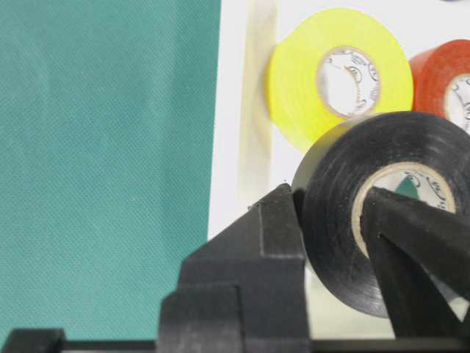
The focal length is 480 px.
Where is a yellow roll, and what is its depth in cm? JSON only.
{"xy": [338, 40], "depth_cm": 23.2}
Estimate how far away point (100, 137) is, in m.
0.217
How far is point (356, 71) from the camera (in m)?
0.238
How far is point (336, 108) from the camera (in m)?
0.237
